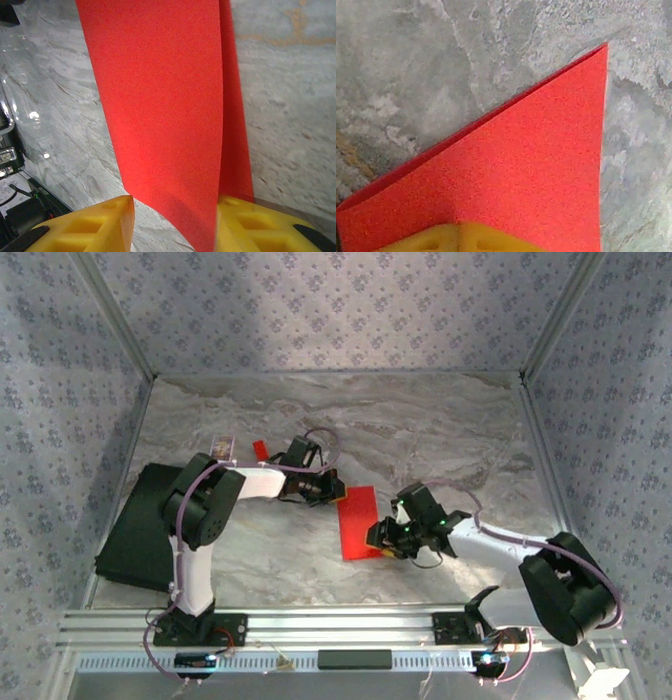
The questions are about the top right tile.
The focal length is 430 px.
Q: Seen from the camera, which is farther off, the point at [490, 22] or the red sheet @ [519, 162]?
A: The red sheet @ [519, 162].
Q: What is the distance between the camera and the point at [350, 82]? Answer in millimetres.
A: 64 mm.
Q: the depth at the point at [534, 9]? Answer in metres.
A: 0.099 m.
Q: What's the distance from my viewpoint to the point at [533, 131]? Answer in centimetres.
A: 11.1 cm.
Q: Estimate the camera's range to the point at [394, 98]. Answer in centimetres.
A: 7.2 cm.
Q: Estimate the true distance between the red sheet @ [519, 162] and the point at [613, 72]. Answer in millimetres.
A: 55 mm.
